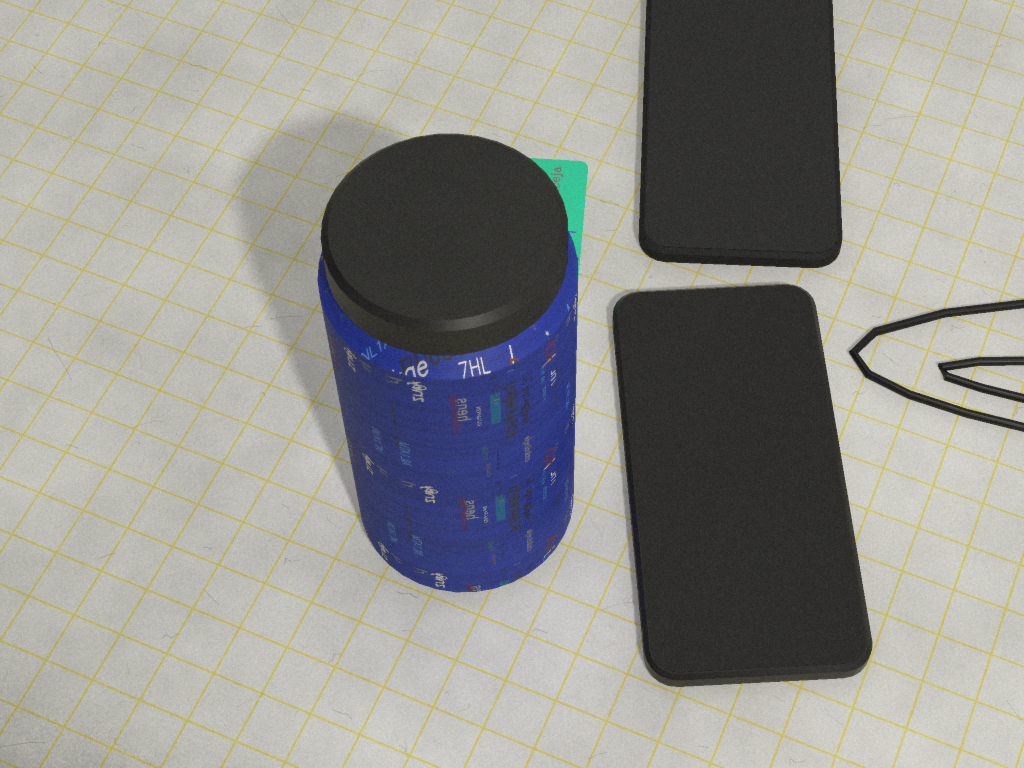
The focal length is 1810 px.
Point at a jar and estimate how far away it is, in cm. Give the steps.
Position in the image: (454, 356)
Edge pixels: (332, 362), (575, 362)
Size in the image = 575 - 332 = 243 px
Physical size ≈ 6.7 cm
Distance from the camera = focal length · physical size / size in the image = 1810 · 6.7 / 243 = 49.9 cm
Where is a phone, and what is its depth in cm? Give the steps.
Position in the image: (737, 489)
Edge pixels: (628, 495), (844, 475)
Size in the image = √((844 - 628)² + (495 - 475)²) = 217 px
Physical size ≈ 7.0 cm
Distance from the camera = focal length · physical size / size in the image = 1810 · 7.0 / 217 = 58.4 cm
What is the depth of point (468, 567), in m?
0.554
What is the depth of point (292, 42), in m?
0.703
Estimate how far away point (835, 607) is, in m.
0.561
